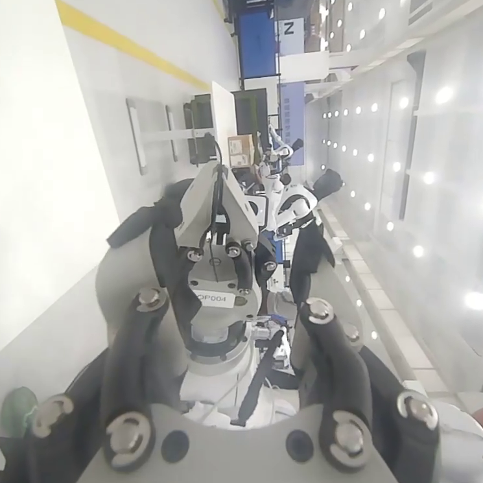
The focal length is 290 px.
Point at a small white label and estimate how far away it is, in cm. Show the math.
Location: (214, 299)
Edge pixels: (197, 296), (234, 302)
Apparent size = sqrt((234 - 197)**2 + (302 - 296)**2) = 37 px
Actual size ~ 2.7 cm
Distance from the camera = focal length * actual size / apparent size = 290 * 2.7 / 37 = 21.2 cm
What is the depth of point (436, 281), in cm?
510.6
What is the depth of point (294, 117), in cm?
625.8
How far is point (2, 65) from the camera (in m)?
0.35
